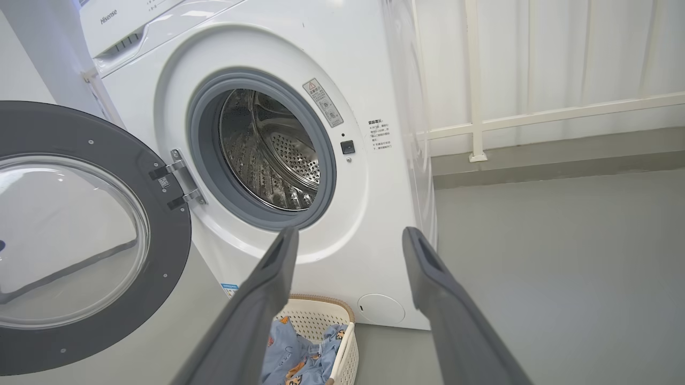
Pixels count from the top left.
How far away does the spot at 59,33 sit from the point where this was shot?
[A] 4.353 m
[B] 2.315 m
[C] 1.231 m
[C] 1.231 m
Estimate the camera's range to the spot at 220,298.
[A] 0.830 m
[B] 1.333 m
[A] 0.830 m
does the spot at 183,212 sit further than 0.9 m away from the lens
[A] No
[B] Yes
[A] No
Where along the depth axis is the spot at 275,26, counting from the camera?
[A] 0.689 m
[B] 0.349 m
[B] 0.349 m
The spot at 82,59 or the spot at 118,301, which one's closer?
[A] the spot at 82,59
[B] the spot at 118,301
[B] the spot at 118,301
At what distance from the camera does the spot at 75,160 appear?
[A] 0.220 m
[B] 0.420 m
[B] 0.420 m
